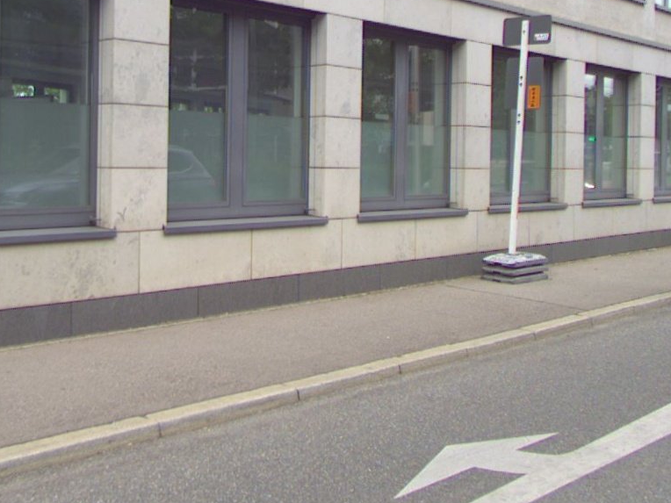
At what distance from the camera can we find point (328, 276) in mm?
8938

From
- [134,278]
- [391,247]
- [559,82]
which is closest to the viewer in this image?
[134,278]

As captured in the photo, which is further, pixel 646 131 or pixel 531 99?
pixel 646 131

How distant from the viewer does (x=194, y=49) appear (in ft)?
39.8

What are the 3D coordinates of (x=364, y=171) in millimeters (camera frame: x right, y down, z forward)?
(294, -840, 9752)

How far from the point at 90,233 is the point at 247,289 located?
1898 mm

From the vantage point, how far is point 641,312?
9.73 m

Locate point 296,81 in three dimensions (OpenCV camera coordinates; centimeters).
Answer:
(-40, -168, 895)

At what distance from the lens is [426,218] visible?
1031 centimetres

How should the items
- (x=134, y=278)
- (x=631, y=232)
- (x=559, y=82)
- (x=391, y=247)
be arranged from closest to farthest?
(x=134, y=278) → (x=391, y=247) → (x=559, y=82) → (x=631, y=232)

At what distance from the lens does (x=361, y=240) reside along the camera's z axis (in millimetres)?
9378

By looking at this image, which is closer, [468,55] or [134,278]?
[134,278]

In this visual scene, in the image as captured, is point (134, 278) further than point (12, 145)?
Yes

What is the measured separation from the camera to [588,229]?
44.8 feet

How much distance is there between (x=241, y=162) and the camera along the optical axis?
814 cm

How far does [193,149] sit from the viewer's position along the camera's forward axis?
771 centimetres

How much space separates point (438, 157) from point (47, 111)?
5.80 metres

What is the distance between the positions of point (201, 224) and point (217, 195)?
540mm

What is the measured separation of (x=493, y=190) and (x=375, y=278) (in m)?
2.66

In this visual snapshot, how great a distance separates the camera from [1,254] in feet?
19.6

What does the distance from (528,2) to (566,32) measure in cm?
112

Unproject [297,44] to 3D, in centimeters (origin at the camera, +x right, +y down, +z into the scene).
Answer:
(-38, -204, 892)

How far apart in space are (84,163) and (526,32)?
6.12 metres
